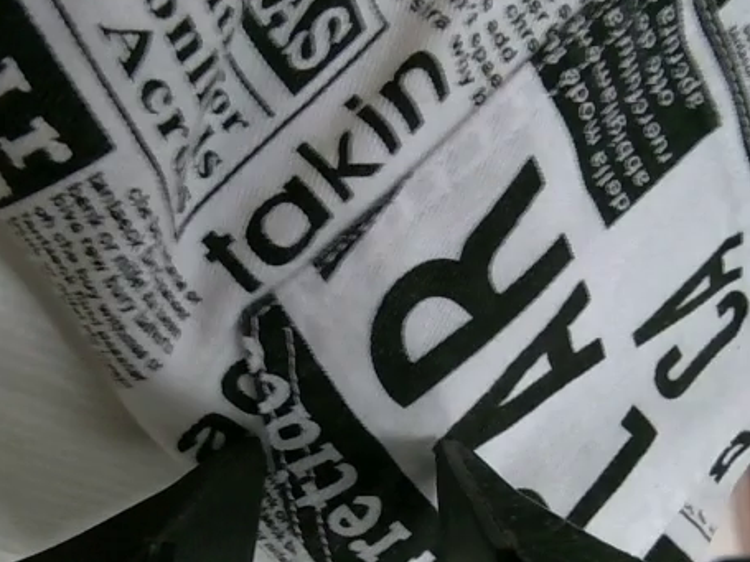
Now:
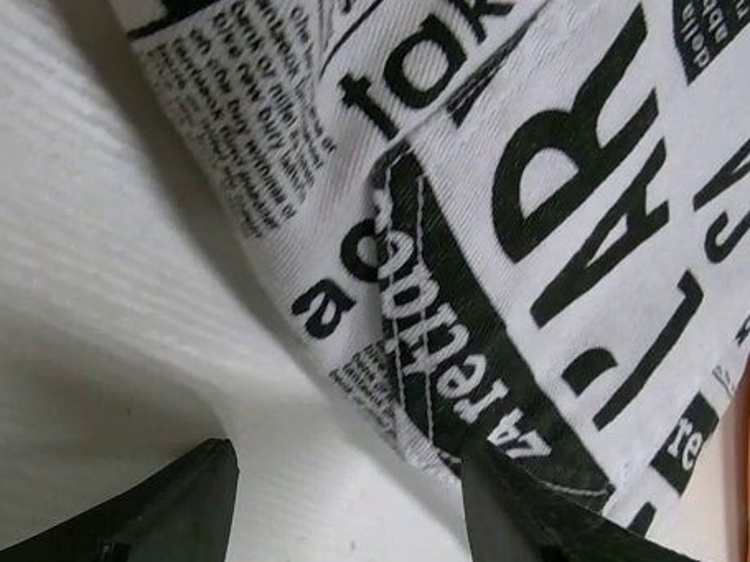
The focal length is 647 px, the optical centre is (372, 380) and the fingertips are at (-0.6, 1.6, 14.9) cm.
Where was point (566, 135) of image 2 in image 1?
[454, 284]
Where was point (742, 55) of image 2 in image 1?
[670, 197]
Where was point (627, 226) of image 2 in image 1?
[549, 365]
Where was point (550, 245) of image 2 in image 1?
[447, 389]
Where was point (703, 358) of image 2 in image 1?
[662, 498]
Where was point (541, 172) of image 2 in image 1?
[427, 320]
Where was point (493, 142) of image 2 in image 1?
[369, 293]
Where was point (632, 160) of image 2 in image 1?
[543, 303]
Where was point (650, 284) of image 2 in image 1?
[586, 422]
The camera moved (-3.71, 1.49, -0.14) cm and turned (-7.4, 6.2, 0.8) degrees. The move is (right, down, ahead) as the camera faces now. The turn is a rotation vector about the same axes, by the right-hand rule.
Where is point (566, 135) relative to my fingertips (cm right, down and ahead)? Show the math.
Match in image 1: (454, 284)
Lens distortion: small
With the camera's turn undone = (454, 284) rotated by (7.4, -6.2, -0.8) degrees = (383, 197)
Shift in x = 383 - 566 = -183 px
Pixels from centre = 383 - 372 = 11 px
Depth = (focal length × move right - pixels from centre × move ahead) / shift = (647 × (-3.71) - 11 × (-0.14)) / (-183) = (-2400.37 - (-1.54)) / (-183) = -2398.83 / (-183) = 13.1 cm
Right of the camera = (x - centre x) × depth / focal length = (566 - 372) × 13.1 / 647 = 3.9 cm
Down from the camera = (y - centre y) × depth / focal length = (135 - 380) × 13.1 / 647 = -5.0 cm
From the fingertips = (right, down, depth) - fingertips = (3.9, -5.0, 13.1) - (-0.6, 1.6, 14.9) = (4.5, -6.6, -1.8) cm
Between the fingers? no
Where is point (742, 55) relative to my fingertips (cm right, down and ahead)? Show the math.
Match in image 1: (670, 197)
Lens distortion: small
With the camera's turn undone = (670, 197) rotated by (7.4, -6.2, -0.8) degrees = (597, 109)
Shift in x = 597 - 742 = -145 px
Pixels from centre = 597 - 372 = 225 px
Depth = (focal length × move right - pixels from centre × move ahead) / shift = (647 × (-3.71) - 225 × (-0.14)) / (-145) = (-2400.37 - (-31.5)) / (-145) = -2368.87 / (-145) = 16.3 cm
Right of the camera ≈ 9.5 cm
Down from the camera ≈ -8.3 cm
From the fingertips = (right, down, depth) - fingertips = (9.5, -8.3, 16.3) - (-0.6, 1.6, 14.9) = (10.1, -9.9, 1.4) cm
Between the fingers? no
